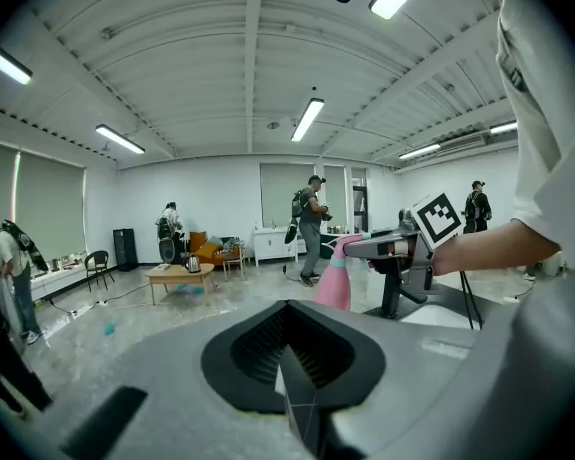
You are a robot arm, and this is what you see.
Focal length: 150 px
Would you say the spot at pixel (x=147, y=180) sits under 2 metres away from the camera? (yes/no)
No.
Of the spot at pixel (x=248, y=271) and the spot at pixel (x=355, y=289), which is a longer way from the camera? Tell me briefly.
The spot at pixel (x=248, y=271).
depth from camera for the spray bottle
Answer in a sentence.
I'd say 0.28 metres.
